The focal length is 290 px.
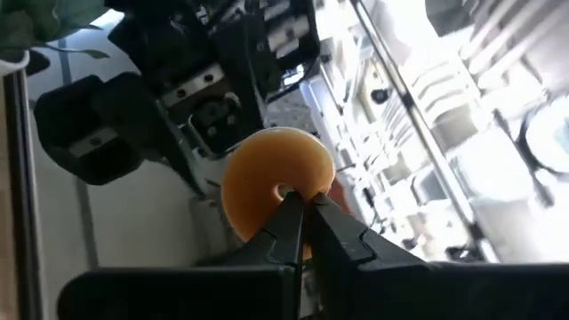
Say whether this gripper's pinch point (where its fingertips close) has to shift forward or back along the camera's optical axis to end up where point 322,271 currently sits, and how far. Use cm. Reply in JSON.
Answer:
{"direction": "back", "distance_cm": 2.5}

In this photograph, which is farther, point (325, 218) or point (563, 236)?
point (563, 236)

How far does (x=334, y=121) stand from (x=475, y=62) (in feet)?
7.508

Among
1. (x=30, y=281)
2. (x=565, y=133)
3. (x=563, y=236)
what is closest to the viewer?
(x=30, y=281)

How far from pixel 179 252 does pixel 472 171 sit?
9.113ft

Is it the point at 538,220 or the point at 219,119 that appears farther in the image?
the point at 538,220

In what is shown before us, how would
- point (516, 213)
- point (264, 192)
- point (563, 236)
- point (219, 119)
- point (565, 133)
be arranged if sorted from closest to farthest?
point (264, 192) < point (219, 119) < point (565, 133) < point (563, 236) < point (516, 213)

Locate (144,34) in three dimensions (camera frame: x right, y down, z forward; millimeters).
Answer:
(-84, -75, 174)

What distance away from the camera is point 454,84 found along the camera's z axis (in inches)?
111.42

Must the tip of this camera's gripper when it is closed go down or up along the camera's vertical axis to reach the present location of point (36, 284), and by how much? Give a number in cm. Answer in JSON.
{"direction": "down", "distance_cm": 16.5}

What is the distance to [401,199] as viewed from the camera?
399.4 centimetres

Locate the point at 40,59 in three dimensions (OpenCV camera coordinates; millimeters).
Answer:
(-474, -195, 561)

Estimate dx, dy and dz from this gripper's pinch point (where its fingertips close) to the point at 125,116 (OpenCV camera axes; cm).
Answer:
(-9.4, -4.1, 4.4)

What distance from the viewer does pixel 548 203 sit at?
2103mm

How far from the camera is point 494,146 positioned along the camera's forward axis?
7.979 ft

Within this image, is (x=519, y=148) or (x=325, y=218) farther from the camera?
(x=519, y=148)

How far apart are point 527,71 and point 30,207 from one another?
308.9cm

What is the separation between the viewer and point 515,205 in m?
2.348

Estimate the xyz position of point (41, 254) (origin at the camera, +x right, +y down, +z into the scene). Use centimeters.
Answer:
(-37.1, 14.8, 44.0)

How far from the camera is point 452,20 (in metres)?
2.622

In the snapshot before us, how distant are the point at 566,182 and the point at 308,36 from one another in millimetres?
2638

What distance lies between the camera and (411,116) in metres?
3.041

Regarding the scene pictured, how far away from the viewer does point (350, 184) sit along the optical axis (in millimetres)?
4369

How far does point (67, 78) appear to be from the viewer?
1.955m

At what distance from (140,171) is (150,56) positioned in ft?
8.454

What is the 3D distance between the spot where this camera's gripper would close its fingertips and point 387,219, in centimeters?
435.8

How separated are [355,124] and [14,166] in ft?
14.441
